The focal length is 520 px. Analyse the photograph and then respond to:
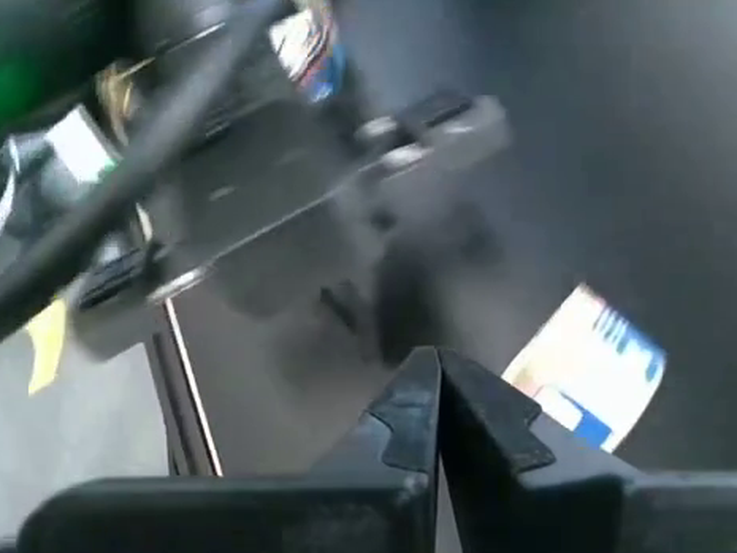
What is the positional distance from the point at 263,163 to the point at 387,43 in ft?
0.772

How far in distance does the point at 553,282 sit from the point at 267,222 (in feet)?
0.620

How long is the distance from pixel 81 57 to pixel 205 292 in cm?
20.6

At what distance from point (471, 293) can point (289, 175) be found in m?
0.165

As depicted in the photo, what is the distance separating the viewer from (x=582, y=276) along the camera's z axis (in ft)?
0.923

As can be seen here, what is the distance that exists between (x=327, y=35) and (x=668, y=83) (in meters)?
0.207

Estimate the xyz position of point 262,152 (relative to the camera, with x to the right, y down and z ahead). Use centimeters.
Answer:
(-3.3, -3.9, 16.5)

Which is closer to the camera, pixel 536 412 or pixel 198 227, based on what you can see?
pixel 536 412

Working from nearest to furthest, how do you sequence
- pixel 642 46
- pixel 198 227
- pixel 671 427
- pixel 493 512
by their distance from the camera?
pixel 493 512 < pixel 198 227 < pixel 671 427 < pixel 642 46

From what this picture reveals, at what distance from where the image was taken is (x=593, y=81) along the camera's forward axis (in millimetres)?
312

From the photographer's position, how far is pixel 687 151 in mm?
286

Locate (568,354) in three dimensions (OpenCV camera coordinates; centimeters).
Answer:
(10.7, 4.2, 27.0)

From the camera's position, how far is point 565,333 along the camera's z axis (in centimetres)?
27.4

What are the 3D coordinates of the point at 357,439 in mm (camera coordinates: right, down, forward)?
(-1, 21, 66)

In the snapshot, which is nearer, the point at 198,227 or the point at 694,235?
the point at 198,227

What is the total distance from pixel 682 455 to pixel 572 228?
5.10 inches

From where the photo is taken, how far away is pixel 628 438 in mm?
251

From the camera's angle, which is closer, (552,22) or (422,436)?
(422,436)

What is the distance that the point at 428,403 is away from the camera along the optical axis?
0.251 ft

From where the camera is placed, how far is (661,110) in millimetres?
296

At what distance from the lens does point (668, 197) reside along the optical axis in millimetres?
281

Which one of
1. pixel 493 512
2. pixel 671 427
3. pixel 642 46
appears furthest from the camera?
pixel 642 46

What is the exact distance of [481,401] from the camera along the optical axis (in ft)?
0.251
